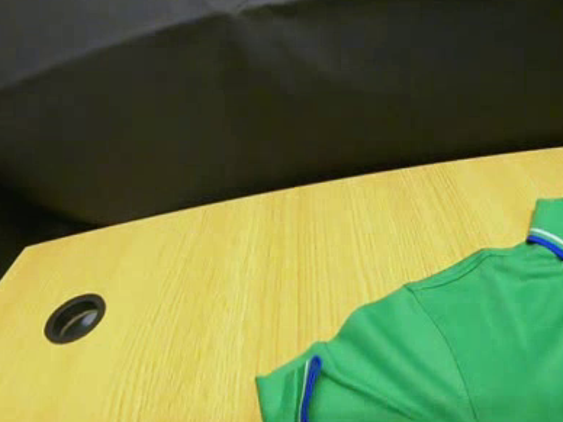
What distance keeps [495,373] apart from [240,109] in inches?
11.57

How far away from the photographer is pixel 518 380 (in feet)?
0.56

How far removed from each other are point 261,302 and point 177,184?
0.614ft

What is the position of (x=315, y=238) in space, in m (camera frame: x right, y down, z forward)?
(0.024, 0.022, 0.321)

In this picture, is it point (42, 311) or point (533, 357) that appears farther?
point (42, 311)

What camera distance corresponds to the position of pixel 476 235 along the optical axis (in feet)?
0.93

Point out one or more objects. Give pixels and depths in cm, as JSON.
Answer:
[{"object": "light wooden tabletop", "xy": [137, 356], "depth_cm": 25.0}]

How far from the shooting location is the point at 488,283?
232 mm

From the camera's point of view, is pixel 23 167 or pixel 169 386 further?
pixel 23 167

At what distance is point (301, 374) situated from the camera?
200 mm

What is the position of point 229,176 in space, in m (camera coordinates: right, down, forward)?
(-0.046, -0.036, 0.410)

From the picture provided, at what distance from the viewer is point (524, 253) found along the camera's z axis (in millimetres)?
245

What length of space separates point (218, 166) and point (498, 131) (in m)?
0.25

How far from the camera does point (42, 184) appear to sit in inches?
15.99

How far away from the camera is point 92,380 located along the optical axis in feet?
0.78

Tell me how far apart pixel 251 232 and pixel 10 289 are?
231mm

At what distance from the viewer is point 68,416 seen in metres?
0.21

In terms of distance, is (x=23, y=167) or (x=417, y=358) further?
(x=23, y=167)
